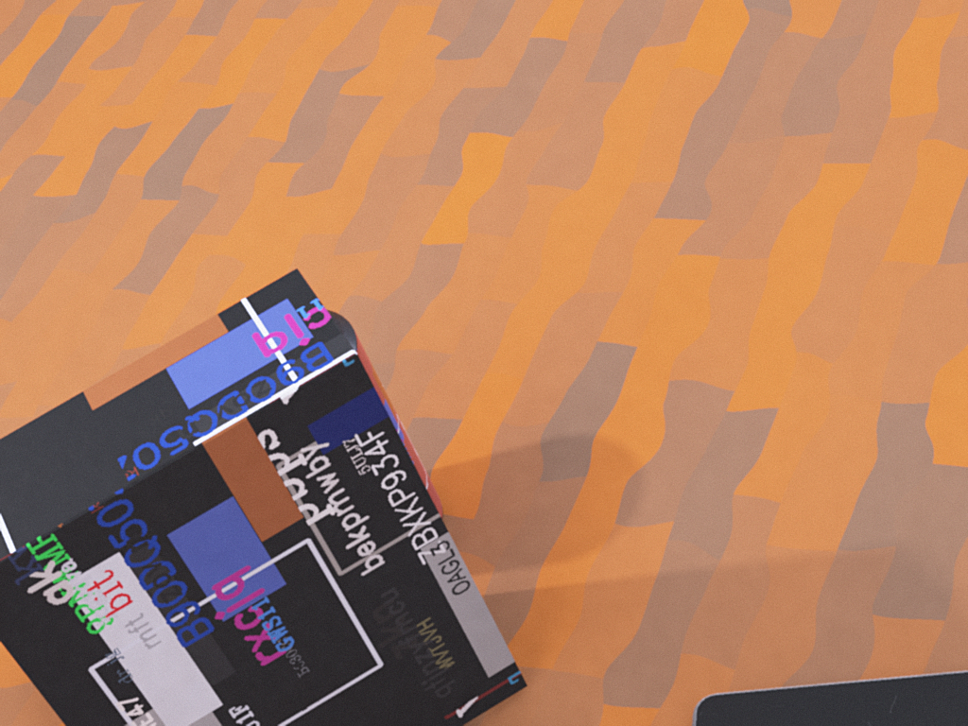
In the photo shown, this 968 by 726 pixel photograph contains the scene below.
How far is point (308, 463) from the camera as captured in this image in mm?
790

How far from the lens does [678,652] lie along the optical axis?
0.90 meters

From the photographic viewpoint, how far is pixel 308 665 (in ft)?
2.78

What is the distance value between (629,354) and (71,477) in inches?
13.43

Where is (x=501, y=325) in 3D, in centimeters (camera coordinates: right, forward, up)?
(0.9, 107.5, 1.9)

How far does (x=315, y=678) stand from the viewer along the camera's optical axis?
85.2cm

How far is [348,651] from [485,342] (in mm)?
257

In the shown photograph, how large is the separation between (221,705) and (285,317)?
15.9 centimetres

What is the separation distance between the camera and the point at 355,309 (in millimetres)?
1120

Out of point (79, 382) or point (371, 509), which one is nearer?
point (371, 509)

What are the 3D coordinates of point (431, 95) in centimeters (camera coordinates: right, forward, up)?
(-3.0, 123.3, 15.4)

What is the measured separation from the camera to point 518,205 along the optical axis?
3.731ft

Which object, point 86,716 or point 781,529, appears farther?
point 781,529

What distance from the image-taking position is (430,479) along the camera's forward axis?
1.01 meters

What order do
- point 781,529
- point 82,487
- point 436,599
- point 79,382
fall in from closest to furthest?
1. point 82,487
2. point 436,599
3. point 781,529
4. point 79,382

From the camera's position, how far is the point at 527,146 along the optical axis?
1.17 metres

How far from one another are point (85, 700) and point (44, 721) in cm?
18.9

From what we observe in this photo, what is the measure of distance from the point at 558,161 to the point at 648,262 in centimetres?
10.8

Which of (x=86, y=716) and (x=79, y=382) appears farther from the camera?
(x=79, y=382)

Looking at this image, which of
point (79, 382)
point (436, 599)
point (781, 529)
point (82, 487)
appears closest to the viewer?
point (82, 487)

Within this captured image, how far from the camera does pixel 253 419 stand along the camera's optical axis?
0.77 m

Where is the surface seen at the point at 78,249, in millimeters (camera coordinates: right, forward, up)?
(-235, 1239, 66)

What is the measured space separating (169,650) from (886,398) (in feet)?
1.14
